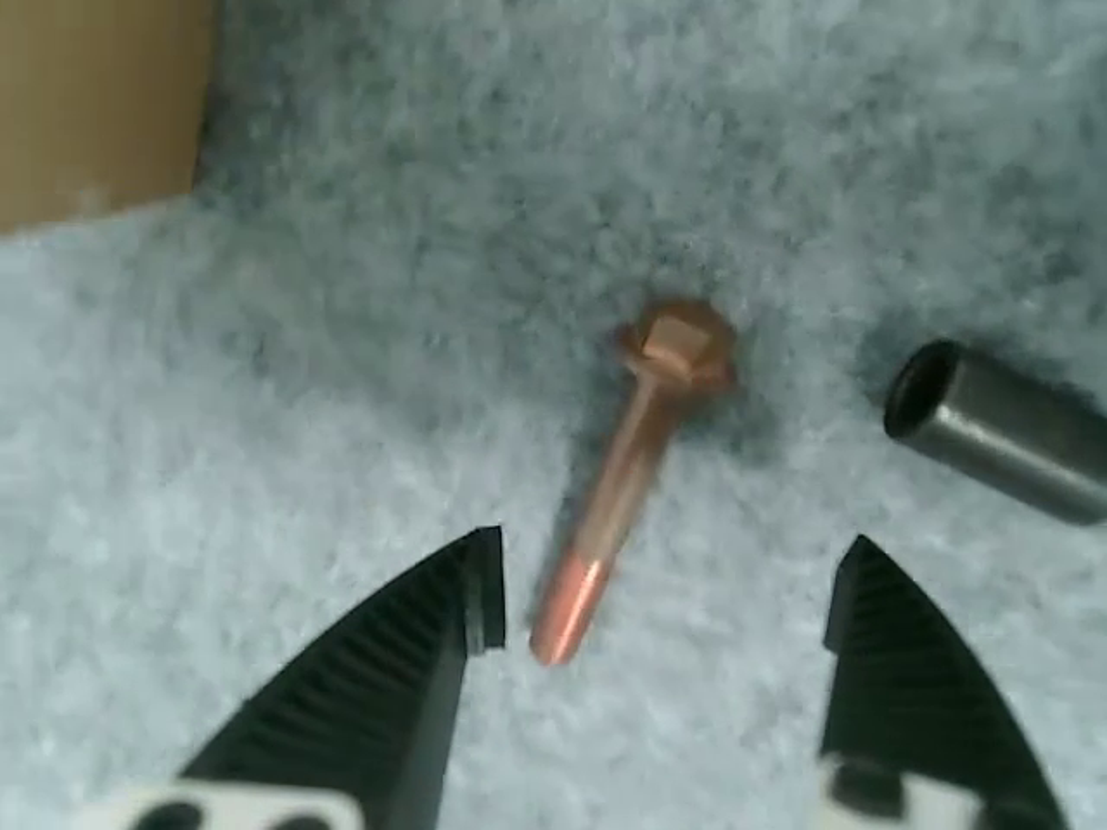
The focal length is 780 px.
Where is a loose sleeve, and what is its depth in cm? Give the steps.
Location: (1004, 434)
Edges: (984, 481), (1033, 378)
Size in pixels = sqrt((1033 - 984)**2 + (481 - 378)**2) = 114 px
Actual size ~ 1.8 cm
Depth = focal length * actual size / size in pixels = 780 * 1.8 / 114 = 12.3 cm
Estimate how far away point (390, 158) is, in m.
0.14
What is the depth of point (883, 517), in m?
0.15
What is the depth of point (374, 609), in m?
0.11
